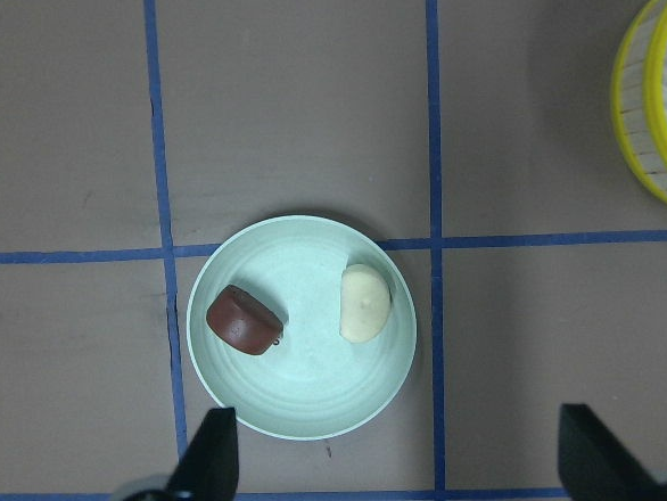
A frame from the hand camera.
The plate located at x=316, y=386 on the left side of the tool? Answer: Yes
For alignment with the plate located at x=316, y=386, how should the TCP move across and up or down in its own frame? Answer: It's 5 centimeters left and 12 centimeters down in the gripper's frame.
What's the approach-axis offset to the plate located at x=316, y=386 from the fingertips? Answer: The plate located at x=316, y=386: 31 centimeters.
